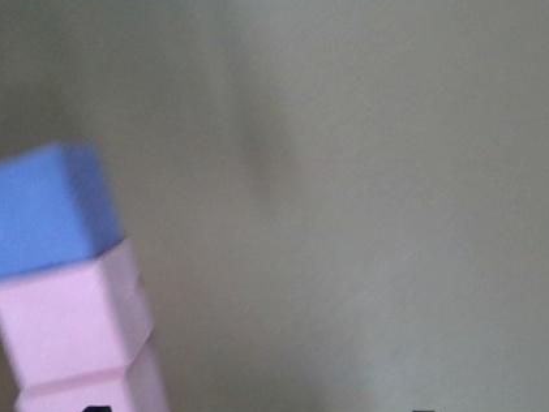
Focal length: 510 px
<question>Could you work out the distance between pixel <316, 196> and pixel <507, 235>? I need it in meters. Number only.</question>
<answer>0.128</answer>
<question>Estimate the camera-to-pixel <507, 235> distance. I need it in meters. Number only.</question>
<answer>0.321</answer>
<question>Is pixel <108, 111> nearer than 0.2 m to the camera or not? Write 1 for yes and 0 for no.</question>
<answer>0</answer>
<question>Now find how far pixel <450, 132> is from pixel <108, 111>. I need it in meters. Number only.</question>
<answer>0.208</answer>
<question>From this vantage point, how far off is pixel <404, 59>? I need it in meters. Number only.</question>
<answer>0.308</answer>
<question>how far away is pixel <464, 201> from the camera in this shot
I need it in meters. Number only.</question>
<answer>0.318</answer>
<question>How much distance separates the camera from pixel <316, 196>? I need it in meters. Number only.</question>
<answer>0.317</answer>
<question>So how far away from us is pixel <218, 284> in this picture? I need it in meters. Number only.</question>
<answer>0.323</answer>
